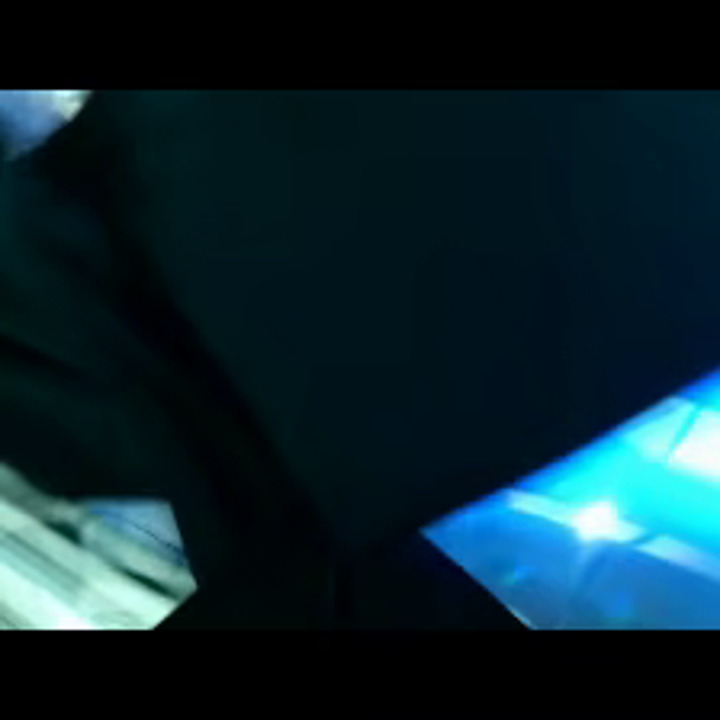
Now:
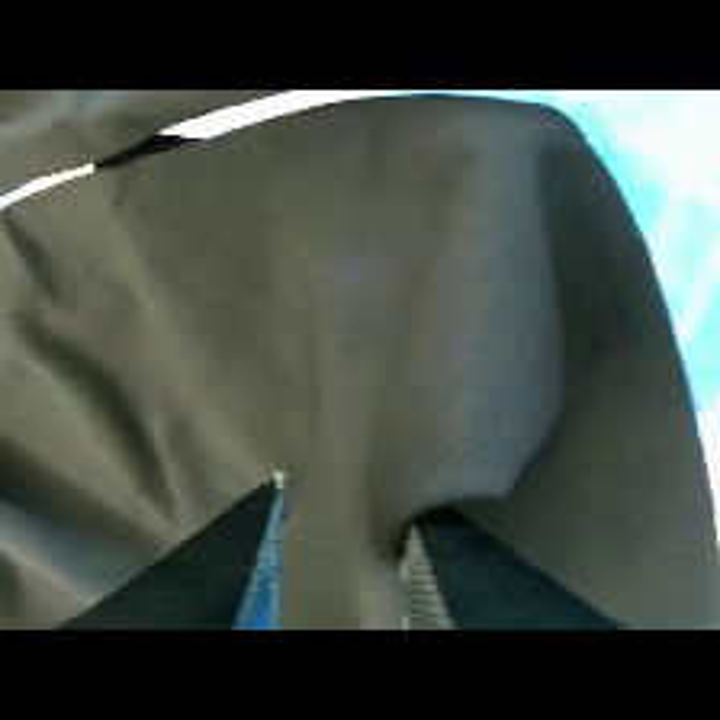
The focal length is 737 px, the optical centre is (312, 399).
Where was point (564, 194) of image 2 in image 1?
out of view
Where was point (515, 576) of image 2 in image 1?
on the gripper
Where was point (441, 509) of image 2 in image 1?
on the gripper
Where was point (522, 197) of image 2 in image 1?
out of view
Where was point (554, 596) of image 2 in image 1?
on the gripper
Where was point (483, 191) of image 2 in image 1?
out of view
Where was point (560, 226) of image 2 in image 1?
out of view
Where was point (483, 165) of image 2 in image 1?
out of view
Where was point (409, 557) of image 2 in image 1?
on the gripper
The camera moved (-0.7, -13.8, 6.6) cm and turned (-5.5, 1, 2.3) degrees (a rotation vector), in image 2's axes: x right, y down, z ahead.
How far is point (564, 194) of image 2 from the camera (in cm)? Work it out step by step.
In image 1: out of view, so can't triangulate
Depth: about 16.2 cm
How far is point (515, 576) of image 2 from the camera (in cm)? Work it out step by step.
In image 1: it moves with the camera, so can't triangulate
Depth: about 11.6 cm
